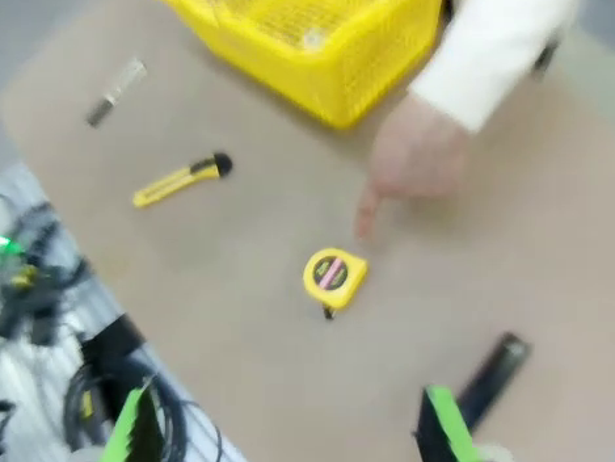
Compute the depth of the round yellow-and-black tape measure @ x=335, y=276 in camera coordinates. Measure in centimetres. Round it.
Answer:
50 centimeters.
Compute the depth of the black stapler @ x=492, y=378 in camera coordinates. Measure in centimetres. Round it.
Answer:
40 centimeters.
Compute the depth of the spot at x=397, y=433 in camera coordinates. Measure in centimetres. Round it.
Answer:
45 centimeters.
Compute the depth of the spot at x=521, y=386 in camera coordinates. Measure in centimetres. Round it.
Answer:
43 centimeters.
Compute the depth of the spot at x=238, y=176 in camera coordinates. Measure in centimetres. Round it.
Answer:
60 centimeters.
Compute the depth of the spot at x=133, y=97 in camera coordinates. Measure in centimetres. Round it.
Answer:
71 centimeters.
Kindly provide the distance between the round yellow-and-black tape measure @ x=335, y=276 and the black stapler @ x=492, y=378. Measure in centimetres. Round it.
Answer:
19 centimeters.
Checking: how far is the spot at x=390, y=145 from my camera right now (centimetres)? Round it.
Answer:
40 centimeters.
